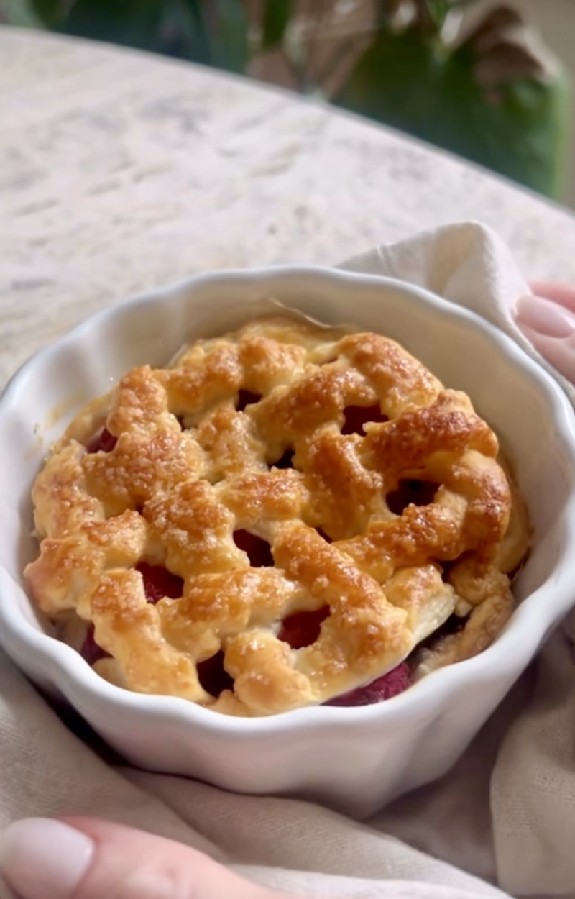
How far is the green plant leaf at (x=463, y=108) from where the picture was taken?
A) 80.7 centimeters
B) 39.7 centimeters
A
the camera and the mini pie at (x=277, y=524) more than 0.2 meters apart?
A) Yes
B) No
A
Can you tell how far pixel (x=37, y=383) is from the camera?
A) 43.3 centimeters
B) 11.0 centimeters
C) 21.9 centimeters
A
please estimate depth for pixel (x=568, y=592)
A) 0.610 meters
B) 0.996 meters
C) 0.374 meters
C
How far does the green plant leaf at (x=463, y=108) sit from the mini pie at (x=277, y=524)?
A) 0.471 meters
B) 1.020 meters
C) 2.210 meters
A
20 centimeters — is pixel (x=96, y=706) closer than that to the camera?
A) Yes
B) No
B
